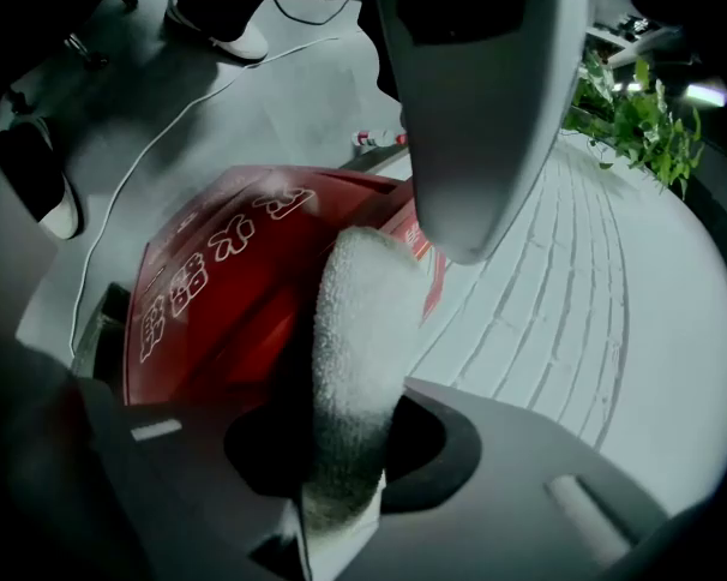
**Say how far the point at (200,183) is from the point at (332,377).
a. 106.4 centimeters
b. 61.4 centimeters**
b

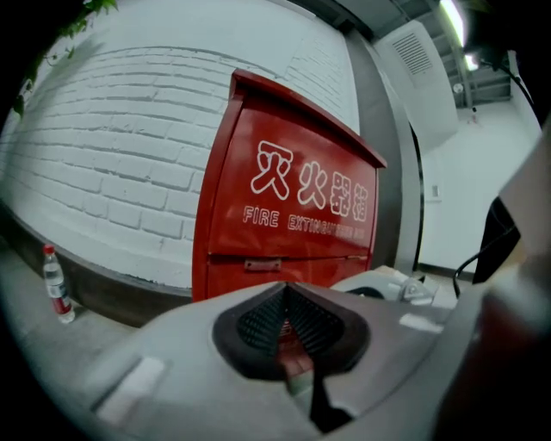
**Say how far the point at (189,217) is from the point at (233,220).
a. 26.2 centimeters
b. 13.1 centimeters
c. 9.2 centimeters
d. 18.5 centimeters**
a

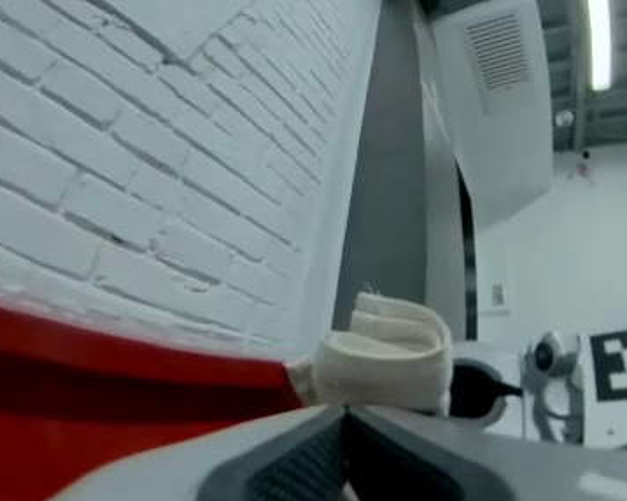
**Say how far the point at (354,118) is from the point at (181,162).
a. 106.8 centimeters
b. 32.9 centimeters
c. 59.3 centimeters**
c

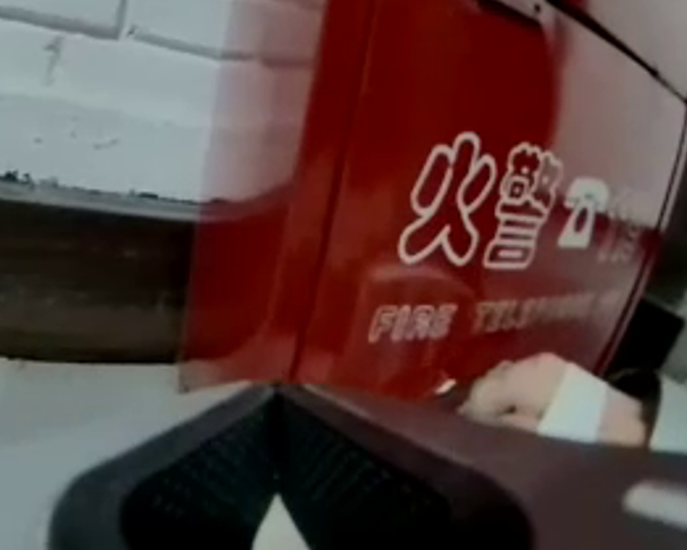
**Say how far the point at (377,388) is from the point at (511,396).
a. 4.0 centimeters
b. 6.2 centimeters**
b

